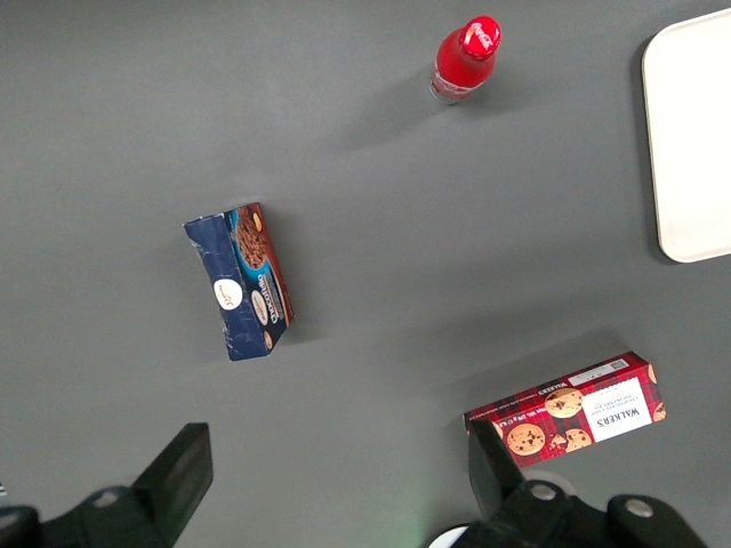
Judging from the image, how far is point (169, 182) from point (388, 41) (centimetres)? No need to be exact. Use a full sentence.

The segment joining point (169, 182) and point (388, 41) has a length of 29 centimeters.

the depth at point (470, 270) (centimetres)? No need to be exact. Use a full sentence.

From where the picture was taken, point (470, 270) is about 52 centimeters away.

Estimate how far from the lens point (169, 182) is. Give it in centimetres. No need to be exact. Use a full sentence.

In camera coordinates, point (169, 182) has a depth of 50 centimeters.

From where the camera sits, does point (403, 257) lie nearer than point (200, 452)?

Nope

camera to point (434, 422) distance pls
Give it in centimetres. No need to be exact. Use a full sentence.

The scene depth at point (434, 422) is 57 centimeters.

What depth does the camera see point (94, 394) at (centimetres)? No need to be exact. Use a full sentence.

The camera sees point (94, 394) at a depth of 57 centimeters.

